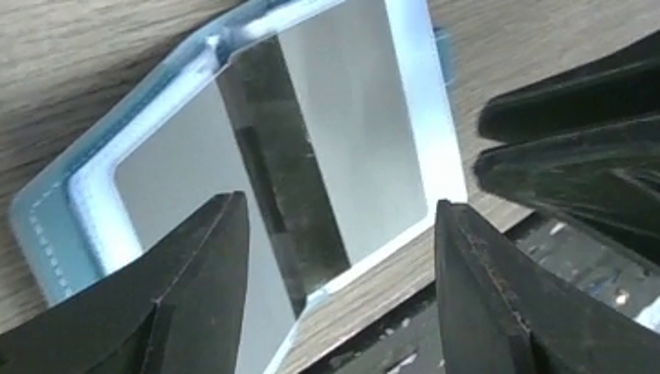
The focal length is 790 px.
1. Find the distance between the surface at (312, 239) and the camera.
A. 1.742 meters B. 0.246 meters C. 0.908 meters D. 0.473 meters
B
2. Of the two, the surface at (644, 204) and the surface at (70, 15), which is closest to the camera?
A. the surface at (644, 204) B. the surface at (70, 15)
B
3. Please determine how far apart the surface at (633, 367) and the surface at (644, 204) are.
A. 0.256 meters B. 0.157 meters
B
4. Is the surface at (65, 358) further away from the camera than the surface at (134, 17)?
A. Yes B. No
B
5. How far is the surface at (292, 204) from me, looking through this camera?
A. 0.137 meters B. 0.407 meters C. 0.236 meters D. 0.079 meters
C
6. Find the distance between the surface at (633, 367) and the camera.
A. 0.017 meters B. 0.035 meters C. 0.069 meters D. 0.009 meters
C
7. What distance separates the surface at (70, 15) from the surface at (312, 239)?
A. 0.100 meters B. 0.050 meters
A
